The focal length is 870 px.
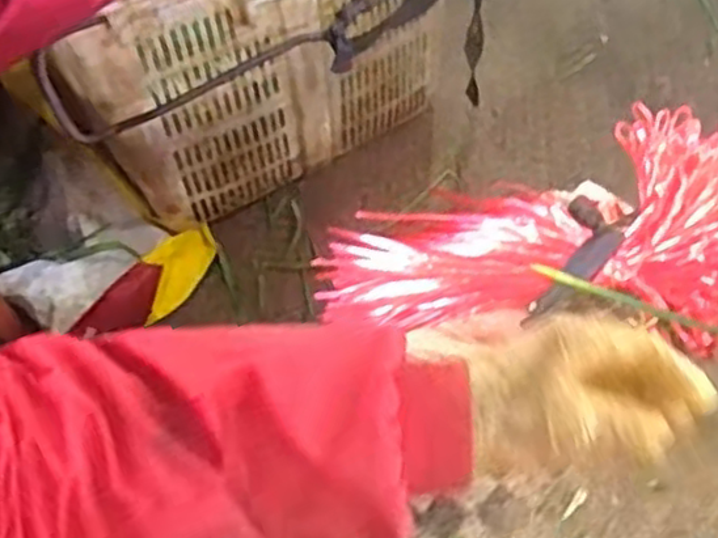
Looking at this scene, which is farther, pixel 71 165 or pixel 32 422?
pixel 71 165

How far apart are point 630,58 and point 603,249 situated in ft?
2.057

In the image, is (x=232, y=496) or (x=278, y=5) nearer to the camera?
(x=232, y=496)

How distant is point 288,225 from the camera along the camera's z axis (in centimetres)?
105.6

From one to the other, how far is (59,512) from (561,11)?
1075 millimetres

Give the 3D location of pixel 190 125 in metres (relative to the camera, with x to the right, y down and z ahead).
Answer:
(-0.171, -0.148, 0.913)

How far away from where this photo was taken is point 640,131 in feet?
2.117

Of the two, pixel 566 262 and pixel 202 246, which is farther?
pixel 202 246

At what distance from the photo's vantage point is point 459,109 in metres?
1.138

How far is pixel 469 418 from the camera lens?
1.197ft

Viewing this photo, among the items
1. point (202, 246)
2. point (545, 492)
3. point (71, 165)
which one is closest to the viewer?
point (545, 492)

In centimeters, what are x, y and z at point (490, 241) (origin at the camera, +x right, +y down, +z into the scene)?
(10.3, -2.1, 66.8)

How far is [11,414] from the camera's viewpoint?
0.345 m

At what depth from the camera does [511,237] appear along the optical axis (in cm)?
66.8

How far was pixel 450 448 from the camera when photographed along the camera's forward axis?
0.363 meters

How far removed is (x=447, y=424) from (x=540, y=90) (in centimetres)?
87.4

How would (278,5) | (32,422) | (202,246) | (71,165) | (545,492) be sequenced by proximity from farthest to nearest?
(71,165)
(202,246)
(278,5)
(545,492)
(32,422)

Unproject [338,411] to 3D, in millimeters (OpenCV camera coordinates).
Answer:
(-8, 58, 354)

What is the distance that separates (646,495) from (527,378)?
0.237 metres

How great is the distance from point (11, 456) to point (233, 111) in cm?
63.6

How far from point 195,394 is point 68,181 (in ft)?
2.672

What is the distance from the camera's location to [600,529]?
0.546m

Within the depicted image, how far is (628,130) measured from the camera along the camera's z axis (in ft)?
2.051
